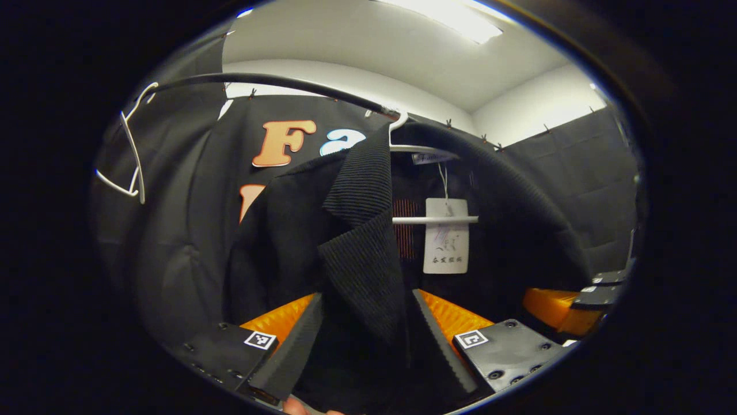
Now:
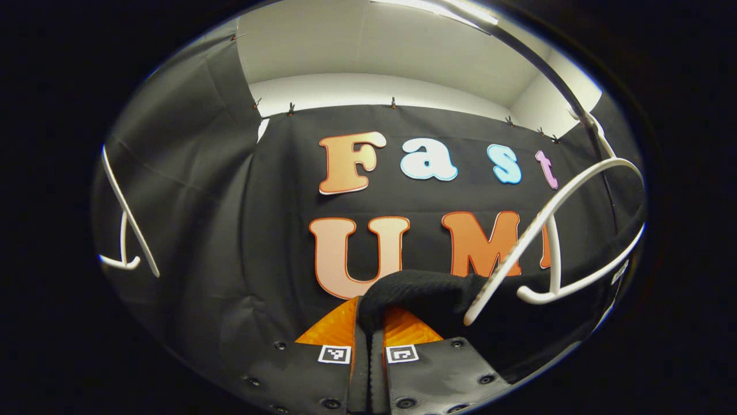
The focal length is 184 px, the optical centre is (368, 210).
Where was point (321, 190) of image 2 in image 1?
[253, 163]
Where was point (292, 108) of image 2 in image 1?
[253, 93]
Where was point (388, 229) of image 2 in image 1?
hidden
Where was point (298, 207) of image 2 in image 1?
[236, 175]
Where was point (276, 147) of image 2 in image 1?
[230, 126]
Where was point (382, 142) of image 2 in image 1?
[312, 129]
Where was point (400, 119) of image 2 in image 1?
[336, 112]
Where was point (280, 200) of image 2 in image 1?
[224, 169]
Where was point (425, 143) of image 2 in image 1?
[348, 134]
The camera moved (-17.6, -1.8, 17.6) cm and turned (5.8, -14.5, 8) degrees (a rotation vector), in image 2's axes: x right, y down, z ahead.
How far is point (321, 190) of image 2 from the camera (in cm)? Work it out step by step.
In image 1: (253, 163)
Lens distortion: too large to triangulate
Depth ≈ 65.0 cm
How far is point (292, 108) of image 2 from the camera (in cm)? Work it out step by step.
In image 1: (253, 93)
Lens distortion: too large to triangulate
Depth ≈ 84.9 cm
